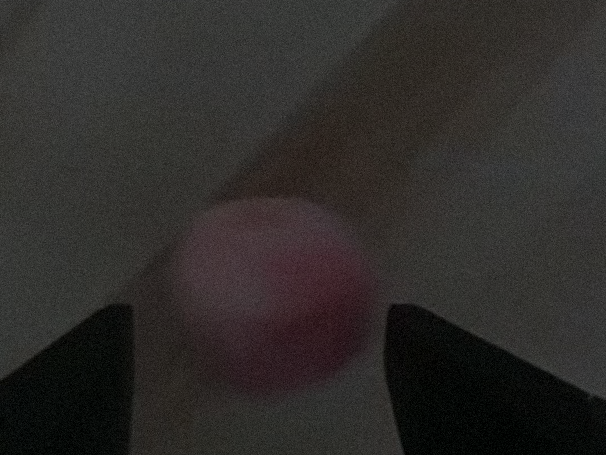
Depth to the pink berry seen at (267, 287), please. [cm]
12.3 centimeters
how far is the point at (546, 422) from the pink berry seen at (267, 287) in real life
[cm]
5.8 centimeters
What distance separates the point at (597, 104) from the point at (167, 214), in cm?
7.7 centimeters
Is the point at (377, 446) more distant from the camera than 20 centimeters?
no
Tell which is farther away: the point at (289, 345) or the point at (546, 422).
the point at (289, 345)
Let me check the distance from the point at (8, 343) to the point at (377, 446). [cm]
7.5 centimeters
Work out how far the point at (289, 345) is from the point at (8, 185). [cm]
5.6 centimeters
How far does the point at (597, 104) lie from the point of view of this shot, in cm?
13.4 centimeters
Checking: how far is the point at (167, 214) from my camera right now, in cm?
12.8 centimeters
